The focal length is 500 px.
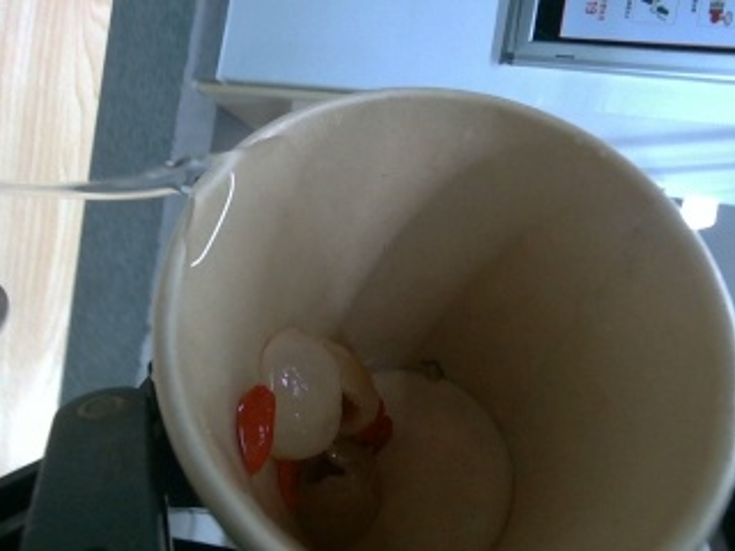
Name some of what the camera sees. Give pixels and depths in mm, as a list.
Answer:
- cup [529,262]: 107 mm

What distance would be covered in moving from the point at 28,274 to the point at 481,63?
1272mm

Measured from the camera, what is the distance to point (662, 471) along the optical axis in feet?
0.219

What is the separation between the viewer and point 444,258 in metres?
0.123

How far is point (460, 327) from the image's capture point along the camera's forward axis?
141 mm

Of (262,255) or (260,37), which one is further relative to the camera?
(260,37)

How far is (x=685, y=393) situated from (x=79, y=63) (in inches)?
18.38

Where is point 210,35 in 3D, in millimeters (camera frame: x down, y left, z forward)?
(-740, 485, 1533)

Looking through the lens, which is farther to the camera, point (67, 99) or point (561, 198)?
point (67, 99)

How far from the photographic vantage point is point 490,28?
1.349m

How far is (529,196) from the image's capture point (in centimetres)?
9.6

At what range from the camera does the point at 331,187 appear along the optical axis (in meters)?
0.095

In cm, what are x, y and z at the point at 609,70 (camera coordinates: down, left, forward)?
(-52.6, -61.9, 126.4)

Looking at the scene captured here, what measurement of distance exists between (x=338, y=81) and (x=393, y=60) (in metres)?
0.170

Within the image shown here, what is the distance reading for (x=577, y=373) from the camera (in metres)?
0.097

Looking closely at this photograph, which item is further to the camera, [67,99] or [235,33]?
[235,33]

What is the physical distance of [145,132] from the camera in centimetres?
137.6

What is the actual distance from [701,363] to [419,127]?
0.193 ft
